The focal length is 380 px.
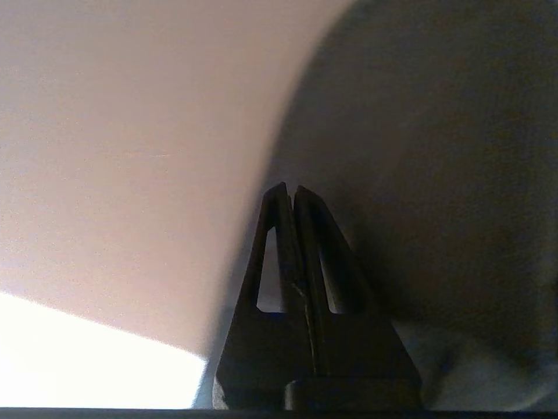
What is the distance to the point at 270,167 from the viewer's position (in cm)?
15.3

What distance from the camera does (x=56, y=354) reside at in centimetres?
15.5

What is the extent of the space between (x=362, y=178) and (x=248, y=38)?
0.255 feet

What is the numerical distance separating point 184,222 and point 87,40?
94 millimetres

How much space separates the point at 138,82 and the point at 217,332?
11.5 centimetres

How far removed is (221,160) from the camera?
160 mm

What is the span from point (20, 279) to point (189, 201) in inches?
3.25

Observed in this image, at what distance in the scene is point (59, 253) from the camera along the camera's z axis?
0.522 ft

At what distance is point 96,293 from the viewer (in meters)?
0.157

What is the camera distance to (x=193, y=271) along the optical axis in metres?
0.157

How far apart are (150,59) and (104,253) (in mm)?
88

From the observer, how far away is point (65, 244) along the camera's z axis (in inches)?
6.28

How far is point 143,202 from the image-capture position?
0.527ft

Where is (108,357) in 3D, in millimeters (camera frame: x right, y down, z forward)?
(-72, 62, 155)

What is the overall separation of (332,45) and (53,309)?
0.161m

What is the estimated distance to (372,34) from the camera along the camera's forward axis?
14.7cm

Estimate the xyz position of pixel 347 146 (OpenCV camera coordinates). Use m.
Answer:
(0.027, -0.025, 0.152)

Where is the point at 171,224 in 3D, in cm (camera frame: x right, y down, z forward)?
(-4.7, 0.6, 16.0)
